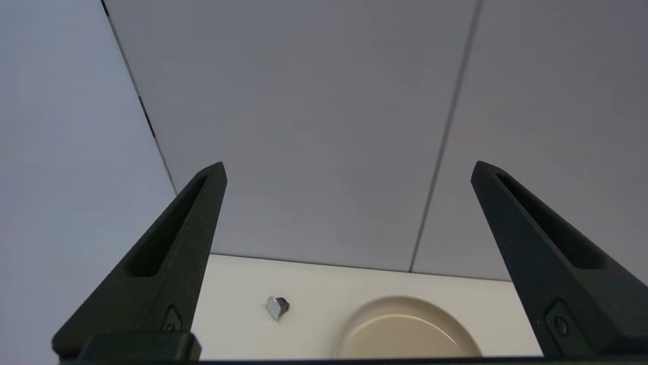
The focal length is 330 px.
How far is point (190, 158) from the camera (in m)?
0.524
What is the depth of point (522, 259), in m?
0.090
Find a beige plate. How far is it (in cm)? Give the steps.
Pixel: (399, 327)
Edges: (345, 327), (463, 327)
Apparent size = 463 - 345 = 118 px
Physical size ≈ 18.0 cm
Distance from the camera = focal length · physical size / apparent size = 330 · 18.0 / 118 = 50.3 cm
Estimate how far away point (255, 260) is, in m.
0.632
